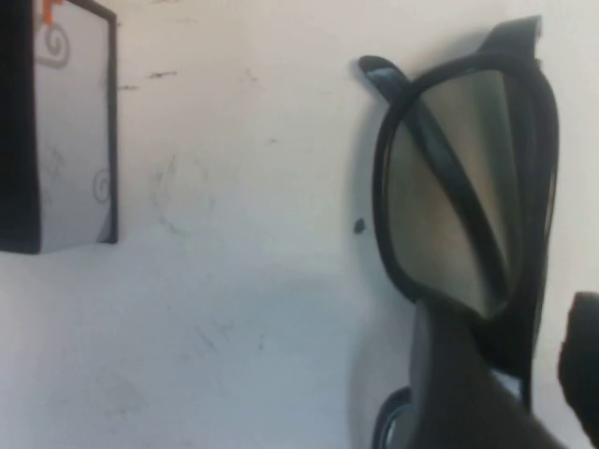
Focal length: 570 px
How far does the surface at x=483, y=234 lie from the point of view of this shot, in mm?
Approximately 137 millimetres.
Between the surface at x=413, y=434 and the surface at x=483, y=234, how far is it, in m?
Approximately 0.082 metres.
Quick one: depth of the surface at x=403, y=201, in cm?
Approximately 14.2 centimetres.
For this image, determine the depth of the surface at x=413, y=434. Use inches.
Approximately 2.6 inches.
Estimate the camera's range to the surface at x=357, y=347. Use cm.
Approximately 14.7 centimetres.
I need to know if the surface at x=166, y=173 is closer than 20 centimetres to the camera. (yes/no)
Yes.
